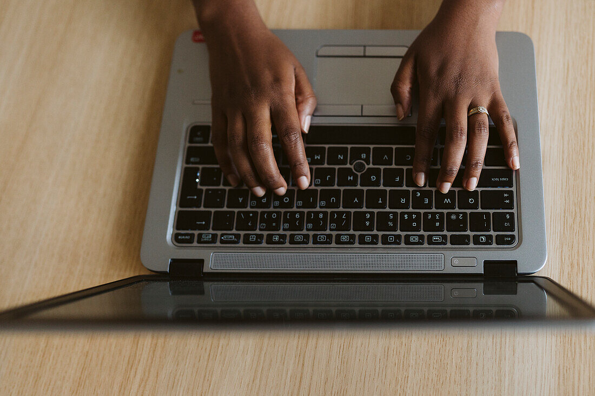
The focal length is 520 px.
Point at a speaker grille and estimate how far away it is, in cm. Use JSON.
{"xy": [328, 261], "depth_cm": 41.7}
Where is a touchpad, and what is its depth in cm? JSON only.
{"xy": [355, 80], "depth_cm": 47.1}
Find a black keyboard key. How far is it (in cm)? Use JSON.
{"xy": [361, 135], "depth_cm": 45.0}
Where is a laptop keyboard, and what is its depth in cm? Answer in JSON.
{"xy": [348, 196], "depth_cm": 43.4}
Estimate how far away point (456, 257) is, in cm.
41.2
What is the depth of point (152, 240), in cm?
43.7
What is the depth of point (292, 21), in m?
0.511
